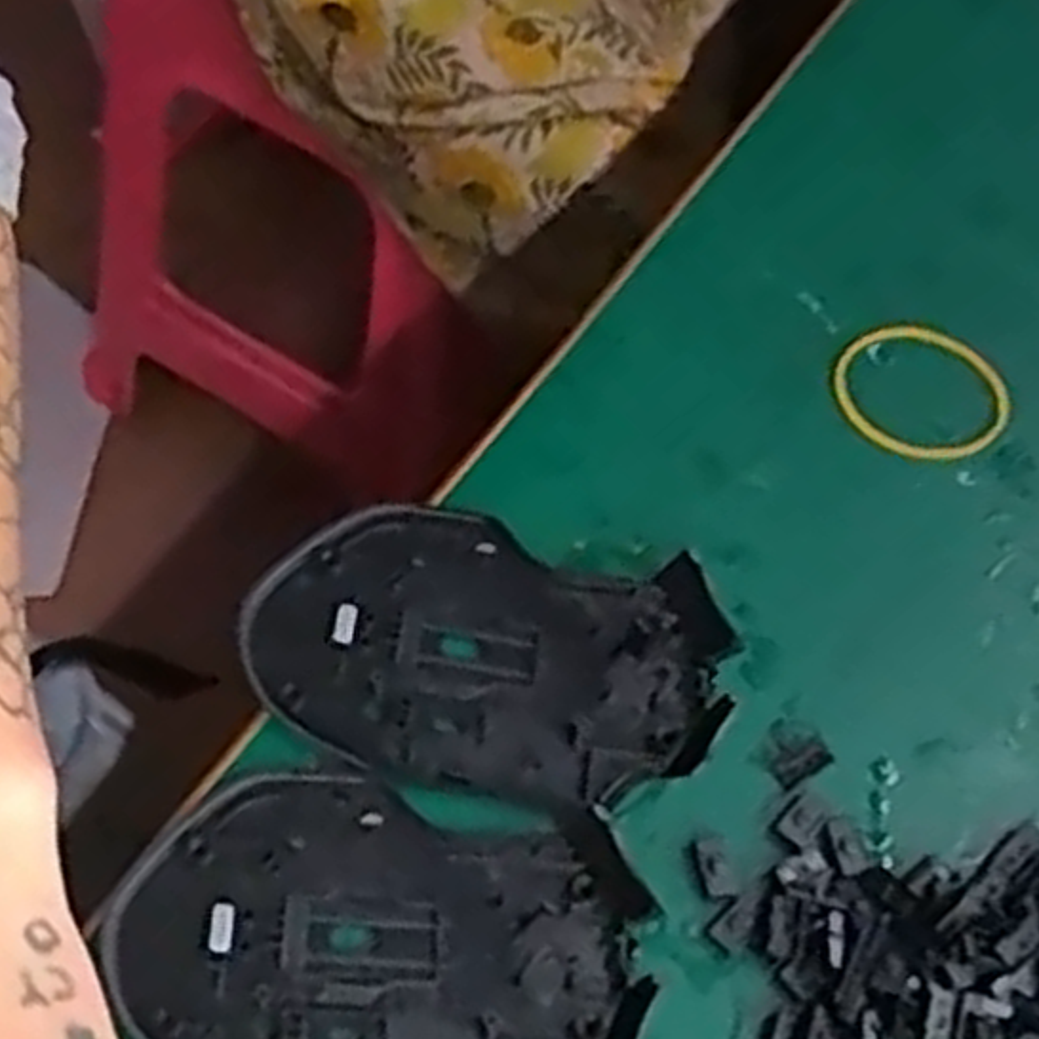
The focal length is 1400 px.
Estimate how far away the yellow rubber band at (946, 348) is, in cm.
39.3
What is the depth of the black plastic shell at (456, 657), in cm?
34.2
